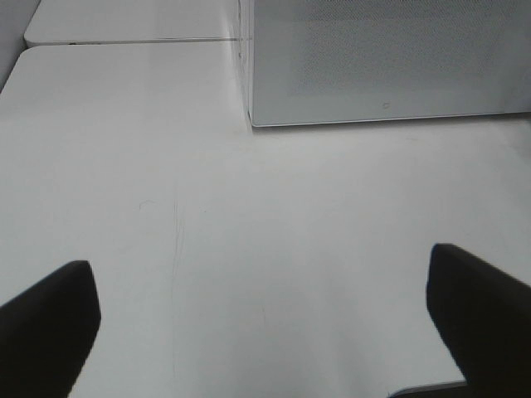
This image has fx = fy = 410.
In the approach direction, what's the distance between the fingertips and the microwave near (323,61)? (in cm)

39.2

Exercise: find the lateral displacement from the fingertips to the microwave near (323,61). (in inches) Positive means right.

+3.0

